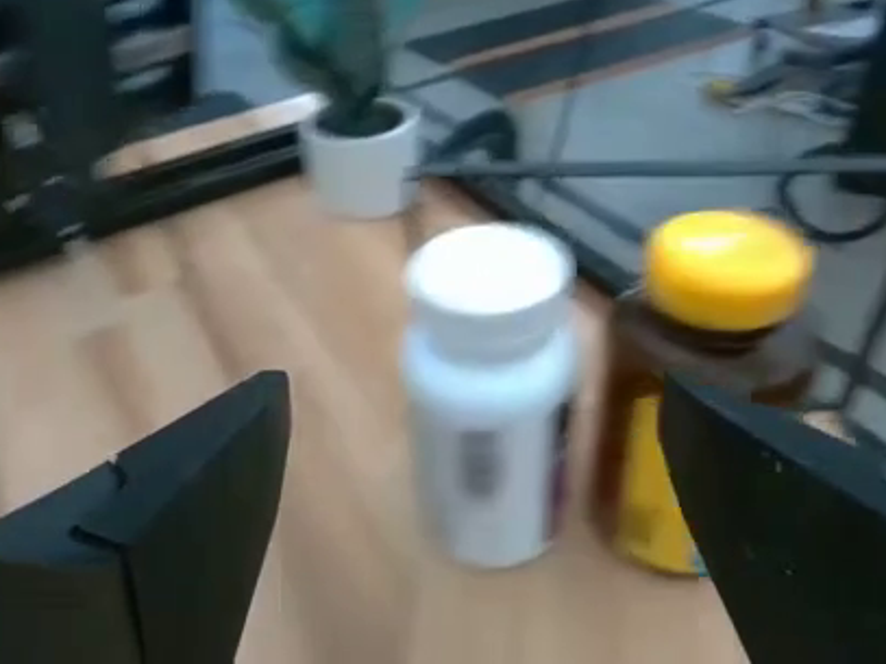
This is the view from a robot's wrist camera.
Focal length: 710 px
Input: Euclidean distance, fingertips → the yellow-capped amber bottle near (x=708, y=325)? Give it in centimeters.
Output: Around 13.5 centimeters
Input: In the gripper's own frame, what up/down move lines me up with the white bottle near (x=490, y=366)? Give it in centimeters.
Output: 5.3 centimeters down
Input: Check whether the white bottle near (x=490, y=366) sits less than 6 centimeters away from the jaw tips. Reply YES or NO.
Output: NO
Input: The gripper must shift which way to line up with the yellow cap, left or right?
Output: Right
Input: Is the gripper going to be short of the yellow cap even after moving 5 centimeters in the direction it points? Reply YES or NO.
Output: YES
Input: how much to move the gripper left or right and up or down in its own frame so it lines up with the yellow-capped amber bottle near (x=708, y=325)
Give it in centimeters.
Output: 8.0 centimeters right / 3.5 centimeters down
